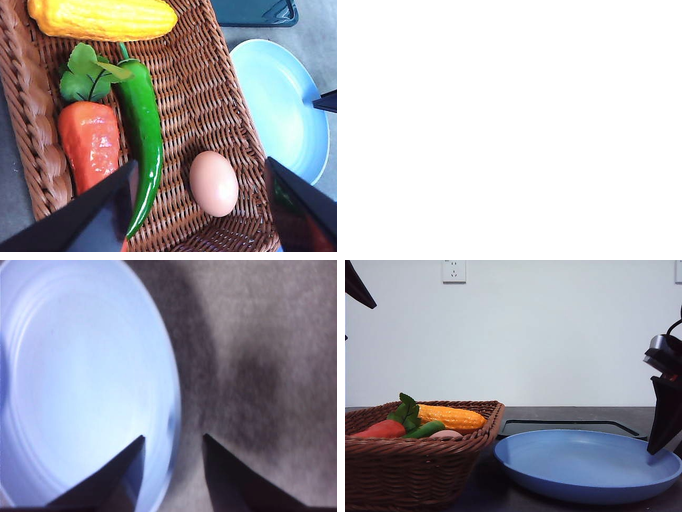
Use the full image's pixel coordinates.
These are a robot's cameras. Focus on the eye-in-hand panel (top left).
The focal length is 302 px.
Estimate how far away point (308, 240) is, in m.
0.085
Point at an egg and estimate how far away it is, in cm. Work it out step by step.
Location: (213, 183)
Edge pixels: (205, 150), (221, 216)
Span in pixels = sqrt((221 - 205)^2 + (216 - 150)^2) = 68 px
True span: about 6.0 cm
Distance = focal length * true span / span in pixels = 302 * 6.0 / 68 = 26.6 cm
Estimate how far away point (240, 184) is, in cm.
30.2
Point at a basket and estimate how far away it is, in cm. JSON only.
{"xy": [203, 87], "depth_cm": 31.8}
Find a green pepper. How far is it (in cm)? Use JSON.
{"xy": [142, 134], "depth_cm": 25.6}
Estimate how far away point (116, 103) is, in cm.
27.2
